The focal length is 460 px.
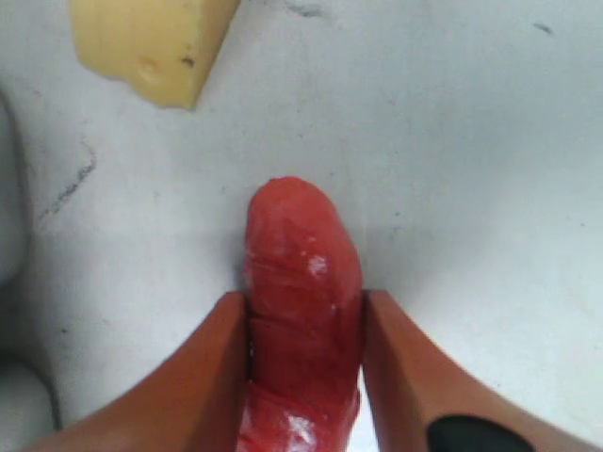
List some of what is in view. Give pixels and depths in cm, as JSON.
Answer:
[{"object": "red sausage", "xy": [301, 245], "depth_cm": 10.6}]

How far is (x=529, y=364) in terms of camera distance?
128mm

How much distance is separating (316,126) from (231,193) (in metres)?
0.03

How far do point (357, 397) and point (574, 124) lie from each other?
0.09m

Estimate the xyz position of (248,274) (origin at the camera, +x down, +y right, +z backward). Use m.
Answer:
(0.017, -0.012, -0.111)

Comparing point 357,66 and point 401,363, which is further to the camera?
point 357,66

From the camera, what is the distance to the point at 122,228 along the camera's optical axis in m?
0.13

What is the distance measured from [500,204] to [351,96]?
0.159 feet

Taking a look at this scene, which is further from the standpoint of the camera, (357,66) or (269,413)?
(357,66)

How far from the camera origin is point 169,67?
0.361 ft

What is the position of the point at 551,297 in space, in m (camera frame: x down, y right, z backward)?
(0.025, 0.067, -0.125)

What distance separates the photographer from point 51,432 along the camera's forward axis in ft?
0.44

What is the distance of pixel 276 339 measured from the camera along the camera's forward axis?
91 mm

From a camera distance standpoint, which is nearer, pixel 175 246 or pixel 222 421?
pixel 222 421

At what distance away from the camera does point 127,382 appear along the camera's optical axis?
137mm

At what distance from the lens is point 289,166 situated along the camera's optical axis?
0.13 m

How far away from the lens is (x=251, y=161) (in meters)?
0.13

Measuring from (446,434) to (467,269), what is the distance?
2.79 inches
